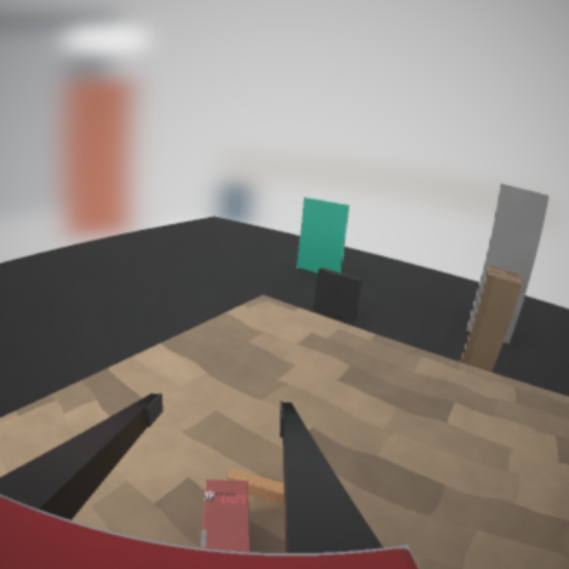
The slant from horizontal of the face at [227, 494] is 0 deg.
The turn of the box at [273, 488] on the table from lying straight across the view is 17 deg.
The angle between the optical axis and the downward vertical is 68 deg.
